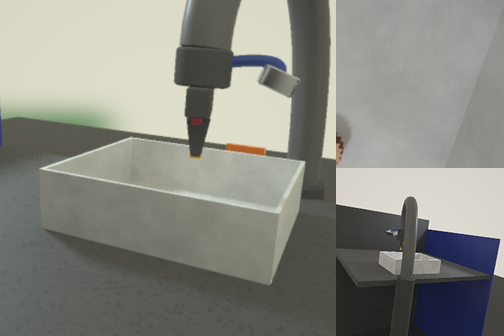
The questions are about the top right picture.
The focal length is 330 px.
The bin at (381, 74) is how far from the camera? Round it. 21 cm
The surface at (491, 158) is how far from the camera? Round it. 17 cm
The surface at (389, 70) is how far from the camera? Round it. 21 cm
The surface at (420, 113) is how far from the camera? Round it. 22 cm
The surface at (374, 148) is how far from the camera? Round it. 23 cm
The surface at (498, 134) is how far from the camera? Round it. 17 cm
